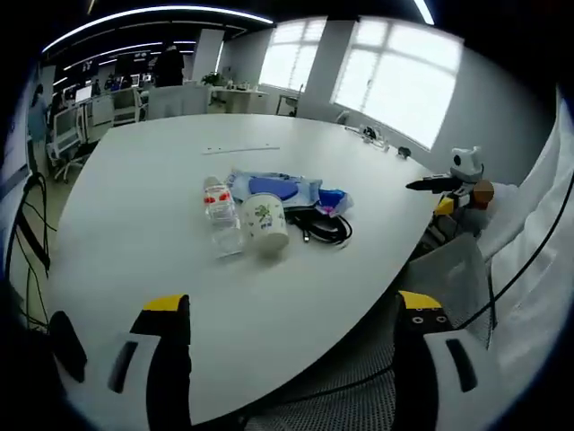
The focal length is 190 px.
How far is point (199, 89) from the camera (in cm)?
97.0
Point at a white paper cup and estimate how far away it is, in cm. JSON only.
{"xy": [264, 215], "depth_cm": 28.4}
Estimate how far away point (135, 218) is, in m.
0.266
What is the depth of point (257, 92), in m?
3.003
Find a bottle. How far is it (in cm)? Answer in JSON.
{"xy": [221, 215], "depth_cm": 27.3}
